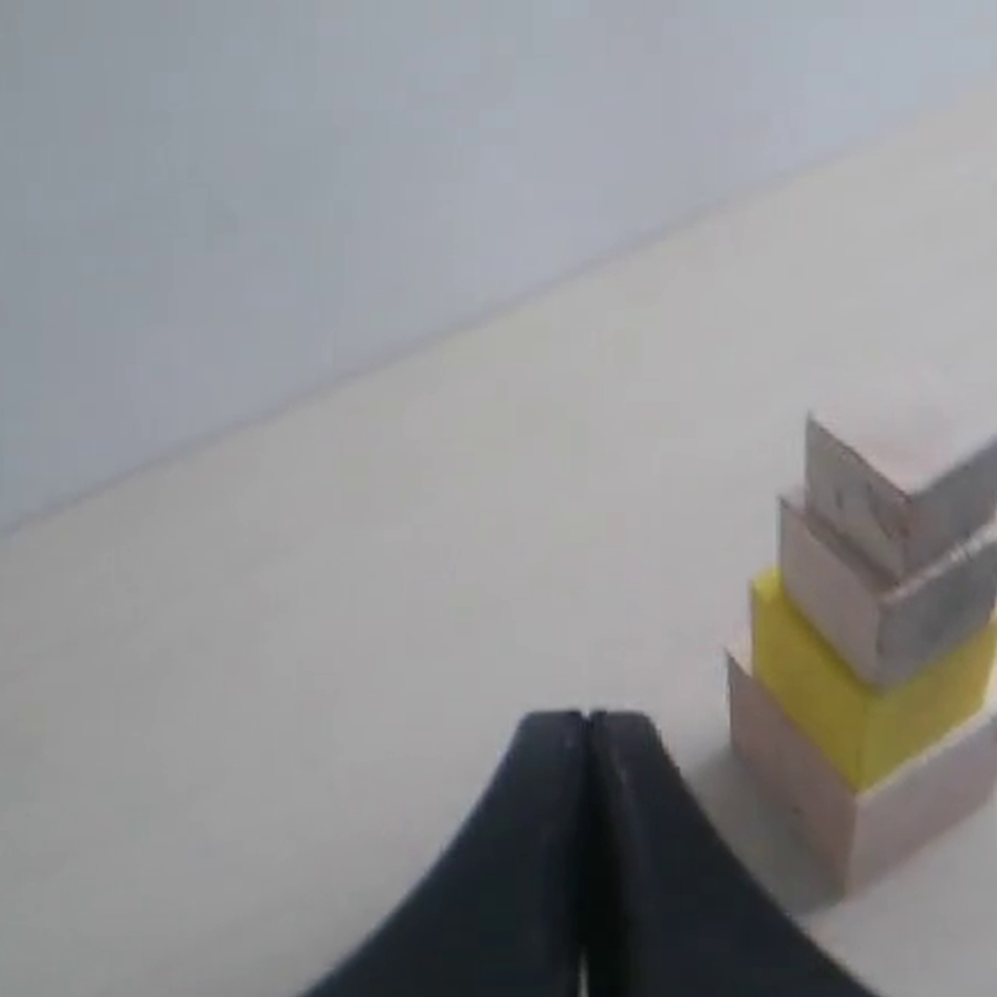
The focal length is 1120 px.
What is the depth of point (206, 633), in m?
0.57
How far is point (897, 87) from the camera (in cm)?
74.8
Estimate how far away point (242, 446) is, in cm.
65.6
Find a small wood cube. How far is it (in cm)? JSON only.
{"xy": [870, 831], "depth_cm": 42.4}
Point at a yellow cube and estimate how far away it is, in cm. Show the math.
Position in the image: (865, 728)
Opposite edges: (754, 665), (973, 712)
Apparent size = √((973 − 754)² + (712 − 665)²) = 224 px
Physical size ≈ 7.8 cm
Distance = focal length × physical size ÷ apparent size = 1120 × 7.8 ÷ 224 = 39.0 cm
